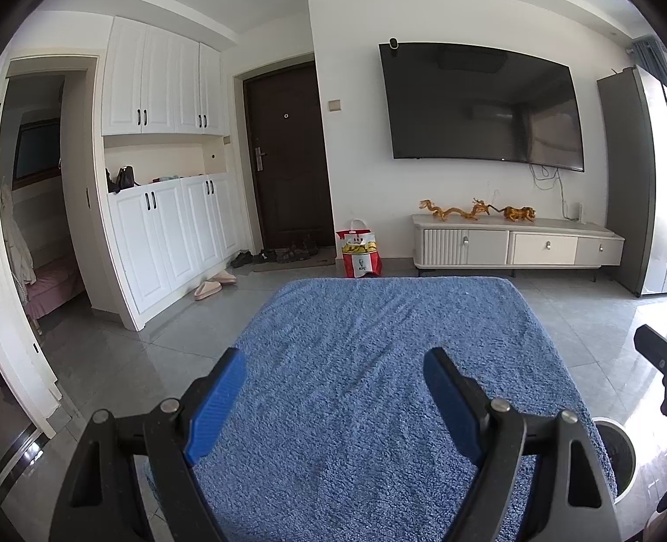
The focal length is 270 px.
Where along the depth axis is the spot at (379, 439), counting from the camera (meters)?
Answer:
0.264m
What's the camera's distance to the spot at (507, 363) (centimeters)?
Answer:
33.3cm
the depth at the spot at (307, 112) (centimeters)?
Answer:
228.7cm
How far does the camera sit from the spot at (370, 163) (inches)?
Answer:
70.1in
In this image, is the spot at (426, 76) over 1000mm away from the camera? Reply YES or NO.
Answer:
YES
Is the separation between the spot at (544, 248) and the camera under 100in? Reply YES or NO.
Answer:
YES
